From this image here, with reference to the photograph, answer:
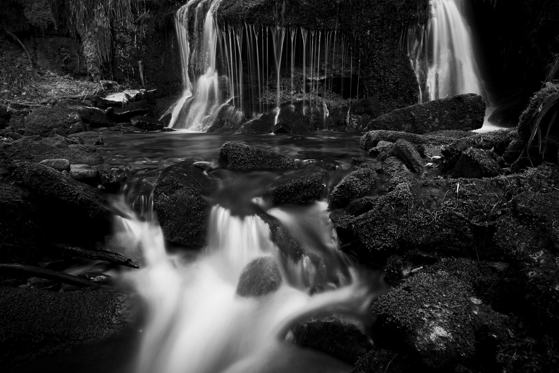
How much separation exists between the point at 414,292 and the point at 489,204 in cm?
106

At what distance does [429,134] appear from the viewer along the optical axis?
20.1 ft

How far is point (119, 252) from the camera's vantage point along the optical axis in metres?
3.84

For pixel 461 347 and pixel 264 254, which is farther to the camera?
pixel 264 254

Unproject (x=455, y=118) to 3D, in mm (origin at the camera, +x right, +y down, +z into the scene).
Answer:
(3400, -1331, 6967)

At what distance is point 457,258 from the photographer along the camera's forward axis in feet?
9.13

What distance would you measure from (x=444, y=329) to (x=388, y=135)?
14.0ft

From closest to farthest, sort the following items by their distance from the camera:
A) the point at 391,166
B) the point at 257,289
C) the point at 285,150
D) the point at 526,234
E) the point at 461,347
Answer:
1. the point at 461,347
2. the point at 526,234
3. the point at 257,289
4. the point at 391,166
5. the point at 285,150

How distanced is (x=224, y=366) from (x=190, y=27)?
10260 millimetres

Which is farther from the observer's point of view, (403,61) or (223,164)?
(403,61)

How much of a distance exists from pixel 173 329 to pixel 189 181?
5.81ft

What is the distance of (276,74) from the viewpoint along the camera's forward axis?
32.6 ft

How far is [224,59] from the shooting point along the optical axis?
33.2 feet

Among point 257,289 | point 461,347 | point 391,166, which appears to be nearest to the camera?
point 461,347

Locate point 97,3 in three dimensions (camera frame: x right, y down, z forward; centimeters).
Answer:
(-619, -622, 1157)

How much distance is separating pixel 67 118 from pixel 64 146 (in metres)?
2.46

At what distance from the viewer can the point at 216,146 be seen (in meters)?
7.24

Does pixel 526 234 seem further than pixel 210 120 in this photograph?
No

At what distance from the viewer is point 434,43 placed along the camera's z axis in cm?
910

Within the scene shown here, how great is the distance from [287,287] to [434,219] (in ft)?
4.80

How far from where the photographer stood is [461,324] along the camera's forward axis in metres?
2.15

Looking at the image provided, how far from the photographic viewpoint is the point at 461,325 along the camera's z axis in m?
2.15

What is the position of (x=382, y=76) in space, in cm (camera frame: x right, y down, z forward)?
(267, -287, 923)
